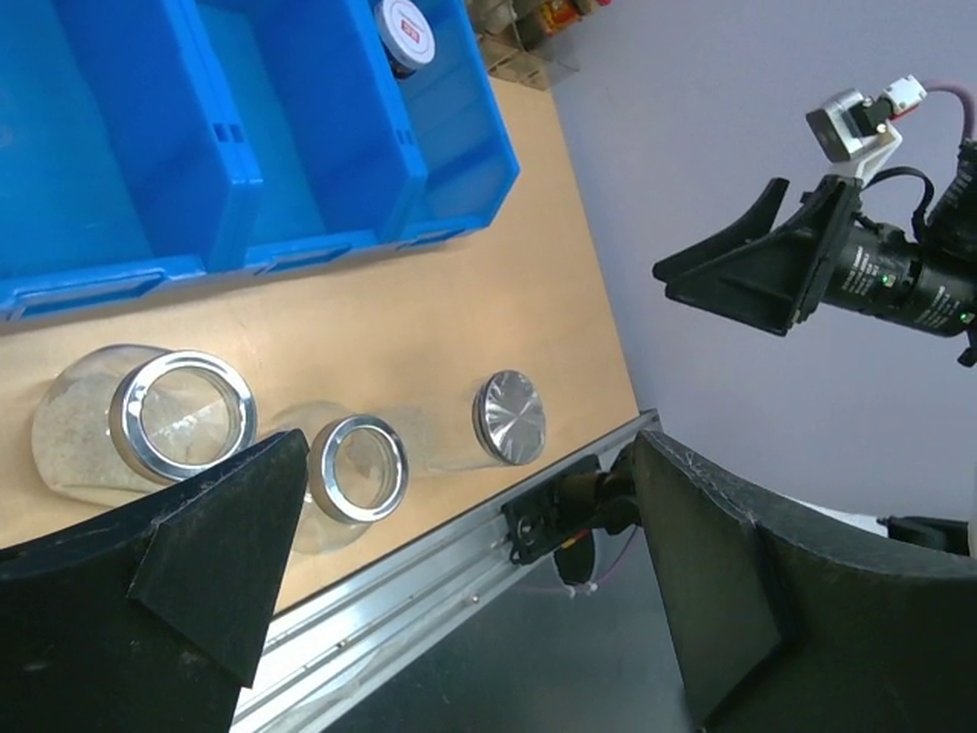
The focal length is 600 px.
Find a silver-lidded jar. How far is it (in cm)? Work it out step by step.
Pixel: (509, 416)
Edges: (457, 395), (480, 467)
Span in pixels = √((480 - 457)² + (467 - 395)²) = 76 px
True span ≈ 5.4 cm
Depth = focal length × true span / span in pixels = 600 × 5.4 / 76 = 42.6 cm
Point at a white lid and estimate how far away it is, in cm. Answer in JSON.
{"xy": [406, 26], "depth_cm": 50.3}
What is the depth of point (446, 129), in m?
0.59
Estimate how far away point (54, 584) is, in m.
0.07
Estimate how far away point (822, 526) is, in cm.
8.5
